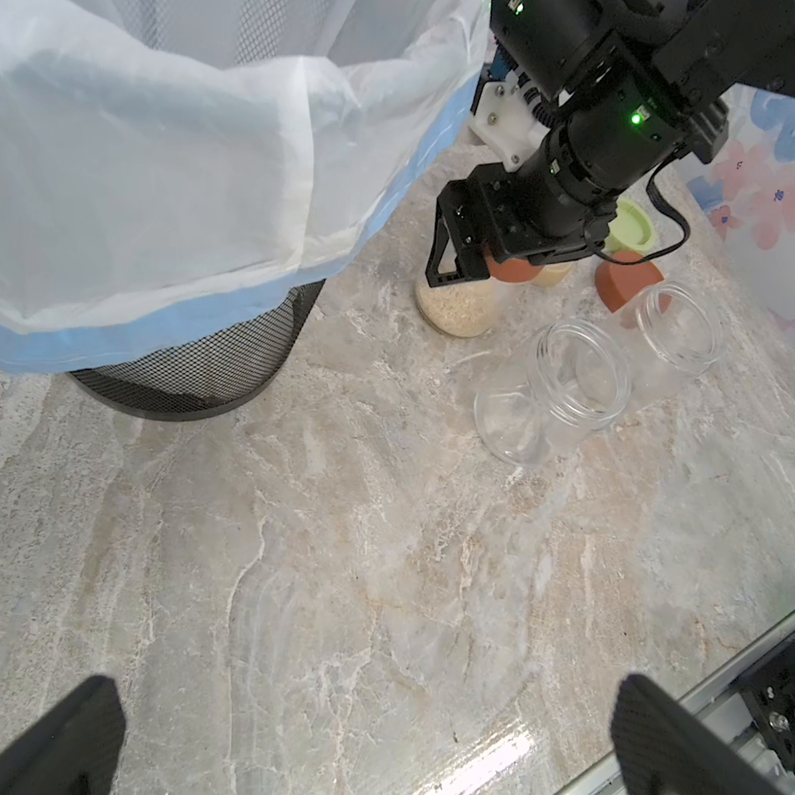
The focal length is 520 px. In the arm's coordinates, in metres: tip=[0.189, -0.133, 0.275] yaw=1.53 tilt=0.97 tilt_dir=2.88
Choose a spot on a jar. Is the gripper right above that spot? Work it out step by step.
Jar: pixel (574, 348)
Where the gripper would land: (235, 684)
Gap right in the picture ≈ 0.221 m
Gap up in the picture ≈ 0.214 m
Picture right, in the arm's axes = (cos(yaw), sin(yaw)) = (cos(1.53), sin(1.53)) = (0.041, 0.999)
Picture up, in the arm's axes = (-sin(yaw), cos(yaw)) = (-0.999, 0.041)
Move = gap right × picture right + gap up × picture up = 0.221 × (0.041, 0.999) + 0.214 × (-0.999, 0.041) = (-0.205, 0.230) m
Target = tip + move = (0.189, -0.133) + (-0.205, 0.230) = (-0.016, 0.097) m
Length of the move = √((-0.205)² + 0.230²) = 0.308 m
Lined up (within 0.02 m)? 0.308 ≥ 0.02, so no
